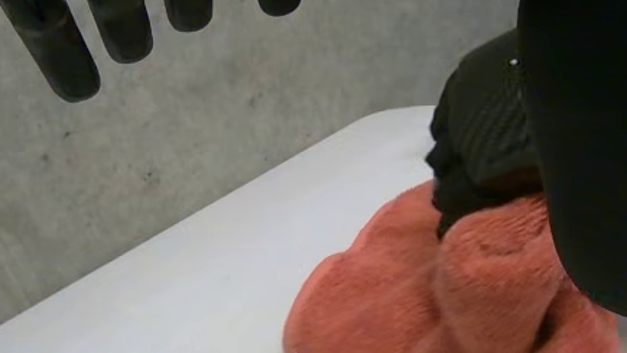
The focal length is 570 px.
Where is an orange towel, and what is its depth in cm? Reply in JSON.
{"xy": [465, 336], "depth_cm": 25.1}
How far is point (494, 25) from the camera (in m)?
1.251
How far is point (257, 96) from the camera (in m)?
0.869
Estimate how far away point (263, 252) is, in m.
0.577
